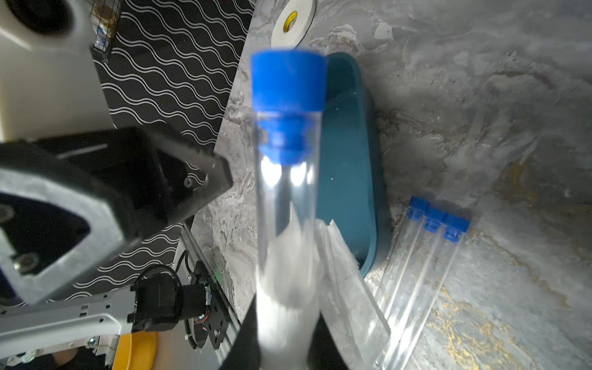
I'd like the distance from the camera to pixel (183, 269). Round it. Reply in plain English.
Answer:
It's roughly 63 cm from the lens.
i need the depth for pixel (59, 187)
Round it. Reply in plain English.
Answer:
That's 8 cm.
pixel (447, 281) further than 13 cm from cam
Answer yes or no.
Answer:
yes
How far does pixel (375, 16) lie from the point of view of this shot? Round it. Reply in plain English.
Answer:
Looks like 29 cm.
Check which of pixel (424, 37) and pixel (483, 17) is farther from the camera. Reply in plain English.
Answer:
I'd go with pixel (424, 37).
